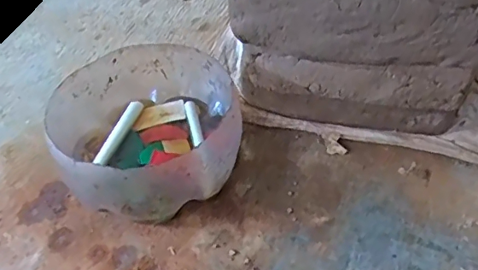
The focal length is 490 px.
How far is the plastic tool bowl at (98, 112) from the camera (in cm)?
65.3
